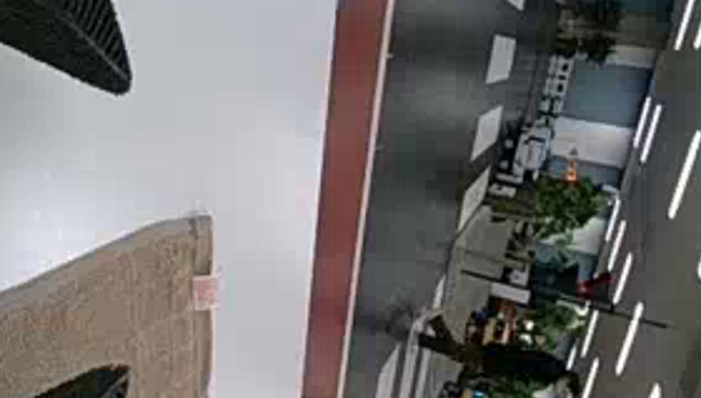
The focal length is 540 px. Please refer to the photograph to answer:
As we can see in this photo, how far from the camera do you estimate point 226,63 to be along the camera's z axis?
0.360 metres

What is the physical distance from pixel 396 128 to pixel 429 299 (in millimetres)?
2916

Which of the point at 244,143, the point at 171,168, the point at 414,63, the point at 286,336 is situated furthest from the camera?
the point at 414,63

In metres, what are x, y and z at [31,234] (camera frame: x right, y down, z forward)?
(-0.149, 0.016, 0.249)

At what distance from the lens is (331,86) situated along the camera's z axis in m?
2.502

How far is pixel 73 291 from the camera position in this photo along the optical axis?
276 millimetres

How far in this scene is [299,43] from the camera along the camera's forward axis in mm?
443

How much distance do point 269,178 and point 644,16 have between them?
12.768 meters

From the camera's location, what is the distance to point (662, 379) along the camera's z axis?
20.317 ft

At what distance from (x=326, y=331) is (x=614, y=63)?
10.696 m

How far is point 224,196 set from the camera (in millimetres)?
390

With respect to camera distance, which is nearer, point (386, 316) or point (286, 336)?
point (286, 336)

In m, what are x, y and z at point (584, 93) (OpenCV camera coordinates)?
(5.023, -2.252, 11.785)

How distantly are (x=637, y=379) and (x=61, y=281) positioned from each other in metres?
8.432

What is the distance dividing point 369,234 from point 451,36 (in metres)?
1.826

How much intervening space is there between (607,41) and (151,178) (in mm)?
12848

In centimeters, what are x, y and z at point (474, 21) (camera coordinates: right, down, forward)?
(110.4, -158.3, 492.9)

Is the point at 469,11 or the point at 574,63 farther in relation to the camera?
the point at 574,63

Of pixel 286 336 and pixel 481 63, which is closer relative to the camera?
pixel 286 336

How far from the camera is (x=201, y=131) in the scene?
35.1 cm

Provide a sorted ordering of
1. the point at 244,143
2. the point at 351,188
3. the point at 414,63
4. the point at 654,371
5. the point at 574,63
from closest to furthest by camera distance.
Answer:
1. the point at 244,143
2. the point at 351,188
3. the point at 414,63
4. the point at 654,371
5. the point at 574,63

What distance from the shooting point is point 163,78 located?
0.309 m

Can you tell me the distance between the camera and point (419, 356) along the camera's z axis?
6.103 meters
